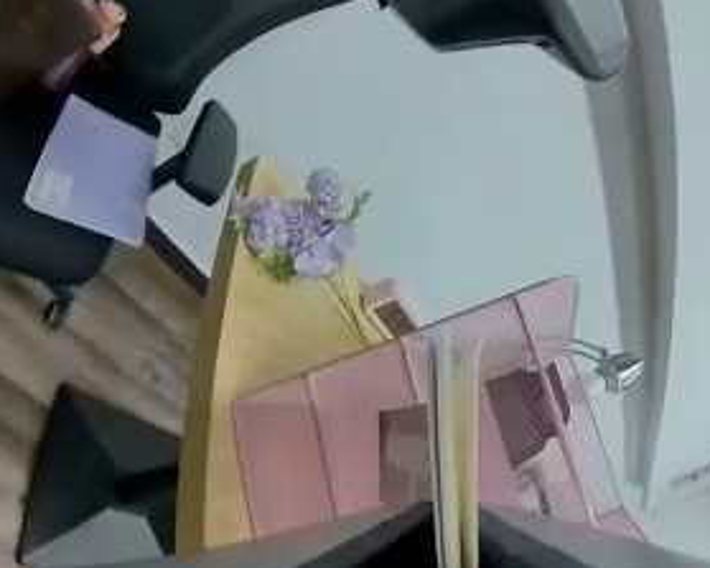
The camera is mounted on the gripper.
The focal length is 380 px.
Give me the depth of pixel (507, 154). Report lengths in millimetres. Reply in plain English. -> 963 millimeters.
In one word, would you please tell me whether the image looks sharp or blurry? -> Blurry
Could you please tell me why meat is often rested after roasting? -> Resting helps the meat hold on to its juices when it is sliced.
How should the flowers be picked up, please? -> Gently, by the stems.
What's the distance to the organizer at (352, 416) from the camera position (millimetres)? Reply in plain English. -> Around 273 millimeters.
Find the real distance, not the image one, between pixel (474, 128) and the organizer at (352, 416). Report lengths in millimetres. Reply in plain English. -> Straight line: 882 millimeters.
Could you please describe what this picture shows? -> A tilted view of a wooden surface holding a pink mesh organizer and purple flowers, with black chairs and a wood-look floor nearby.
